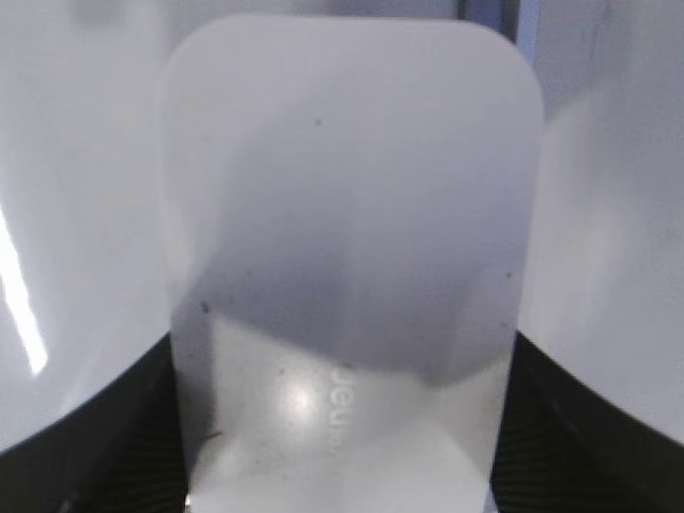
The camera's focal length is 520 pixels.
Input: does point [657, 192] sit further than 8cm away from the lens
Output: yes
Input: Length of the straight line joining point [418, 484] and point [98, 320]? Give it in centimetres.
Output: 10.2cm
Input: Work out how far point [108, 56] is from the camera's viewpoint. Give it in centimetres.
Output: 12.3cm
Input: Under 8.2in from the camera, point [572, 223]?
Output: yes
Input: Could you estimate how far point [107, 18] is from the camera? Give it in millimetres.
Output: 119mm
